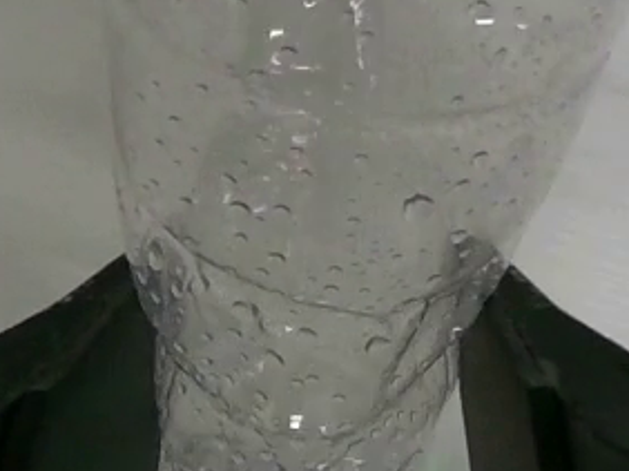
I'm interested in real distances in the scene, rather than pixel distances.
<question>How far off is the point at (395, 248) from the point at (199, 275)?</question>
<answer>About 1.2 inches.</answer>
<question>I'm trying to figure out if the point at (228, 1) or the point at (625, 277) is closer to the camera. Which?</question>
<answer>The point at (228, 1), it seems.</answer>
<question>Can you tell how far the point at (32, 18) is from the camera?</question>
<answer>Estimated at 7.8 inches.</answer>
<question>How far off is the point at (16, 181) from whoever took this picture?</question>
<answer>9.6 inches or so.</answer>
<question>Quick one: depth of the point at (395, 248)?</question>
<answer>Its depth is about 5.5 inches.</answer>
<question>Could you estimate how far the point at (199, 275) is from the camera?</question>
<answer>It's 5.4 inches away.</answer>
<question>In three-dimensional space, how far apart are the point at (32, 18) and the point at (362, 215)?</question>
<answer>About 4.1 inches apart.</answer>
